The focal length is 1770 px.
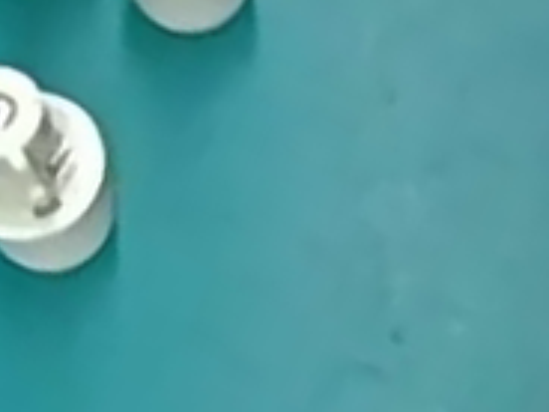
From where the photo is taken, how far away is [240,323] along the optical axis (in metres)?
0.286

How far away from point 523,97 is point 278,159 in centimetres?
4.2

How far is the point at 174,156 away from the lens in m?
0.297

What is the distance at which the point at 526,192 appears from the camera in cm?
28.7

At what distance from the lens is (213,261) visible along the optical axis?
291 mm

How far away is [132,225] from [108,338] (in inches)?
0.76

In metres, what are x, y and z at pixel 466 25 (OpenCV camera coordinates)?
(0.033, -0.031, 0.301)

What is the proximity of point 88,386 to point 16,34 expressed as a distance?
2.51 inches

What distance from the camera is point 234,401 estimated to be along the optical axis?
0.926 ft

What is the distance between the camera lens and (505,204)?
11.27 inches

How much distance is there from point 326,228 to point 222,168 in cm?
2.1

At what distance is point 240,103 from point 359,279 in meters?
0.038

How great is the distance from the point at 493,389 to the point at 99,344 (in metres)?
0.064

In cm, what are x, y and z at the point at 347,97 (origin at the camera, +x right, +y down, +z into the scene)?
(1.2, -1.8, 29.8)

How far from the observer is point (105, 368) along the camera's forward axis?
28.7 centimetres

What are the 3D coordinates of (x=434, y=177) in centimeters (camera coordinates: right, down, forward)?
(2.6, -0.5, 28.9)

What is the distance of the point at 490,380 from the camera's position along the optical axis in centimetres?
27.7

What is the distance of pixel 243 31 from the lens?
1.005 feet
